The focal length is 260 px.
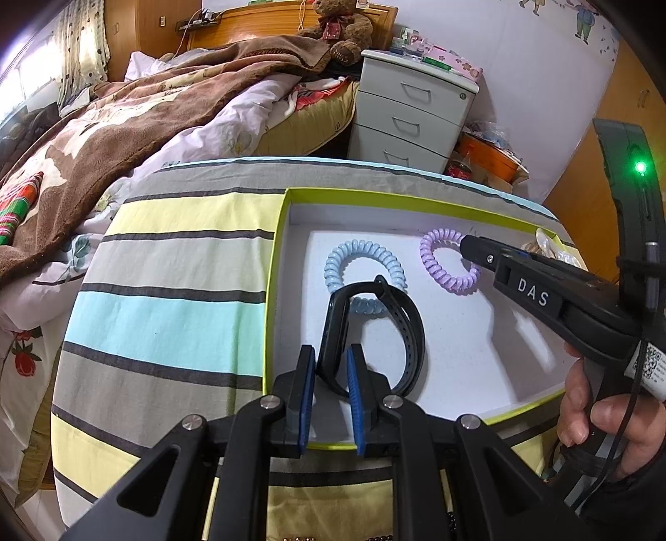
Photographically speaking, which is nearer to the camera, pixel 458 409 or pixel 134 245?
pixel 458 409

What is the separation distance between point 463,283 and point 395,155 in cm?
86.7

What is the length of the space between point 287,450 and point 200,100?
2.479 ft

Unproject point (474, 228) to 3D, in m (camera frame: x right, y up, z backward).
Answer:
(0.126, 0.050, -0.192)

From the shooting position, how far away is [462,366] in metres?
0.140

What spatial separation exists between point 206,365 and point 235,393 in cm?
2.3

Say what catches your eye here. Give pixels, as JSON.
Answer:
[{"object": "purple spiral hair tie", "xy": [441, 266]}, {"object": "light blue spiral hair tie", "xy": [362, 271]}, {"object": "black smart band", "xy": [375, 333]}]

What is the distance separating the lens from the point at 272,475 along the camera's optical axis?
100 millimetres

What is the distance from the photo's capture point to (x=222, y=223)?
0.595 ft

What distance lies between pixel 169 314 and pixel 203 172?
157mm

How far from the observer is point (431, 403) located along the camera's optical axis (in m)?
0.127

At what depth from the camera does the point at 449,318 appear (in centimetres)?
15.7

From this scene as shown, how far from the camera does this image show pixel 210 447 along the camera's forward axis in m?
0.059

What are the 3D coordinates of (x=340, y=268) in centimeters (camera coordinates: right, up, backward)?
(0.7, 1.2, -16.7)

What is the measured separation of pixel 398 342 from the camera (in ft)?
0.474

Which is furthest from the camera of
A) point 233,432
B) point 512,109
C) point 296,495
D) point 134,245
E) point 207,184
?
point 512,109

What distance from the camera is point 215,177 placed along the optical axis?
21.2 cm

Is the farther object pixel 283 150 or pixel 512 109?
pixel 512 109
